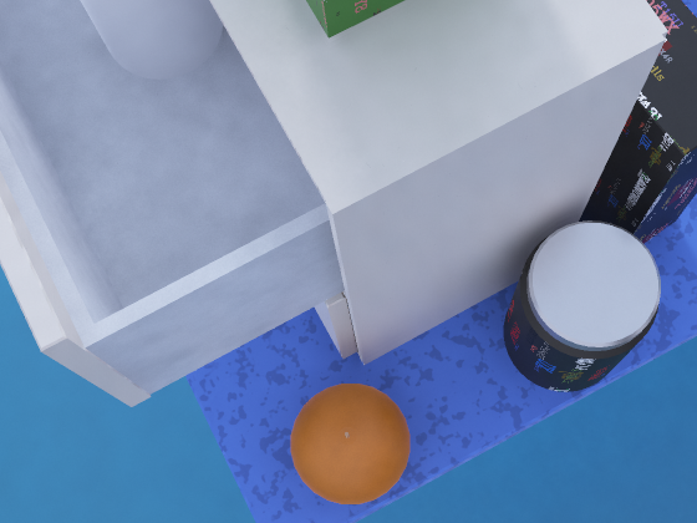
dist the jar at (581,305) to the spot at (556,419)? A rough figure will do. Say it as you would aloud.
thirty-six inches
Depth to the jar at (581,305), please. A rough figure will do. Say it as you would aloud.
twenty-four inches
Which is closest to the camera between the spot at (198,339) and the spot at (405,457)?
the spot at (198,339)
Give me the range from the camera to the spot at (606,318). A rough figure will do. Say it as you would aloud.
twenty-four inches
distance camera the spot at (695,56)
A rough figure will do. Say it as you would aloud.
twenty-three inches
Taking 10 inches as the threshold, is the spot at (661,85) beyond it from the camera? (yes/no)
yes
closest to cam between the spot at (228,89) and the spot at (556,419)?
the spot at (228,89)
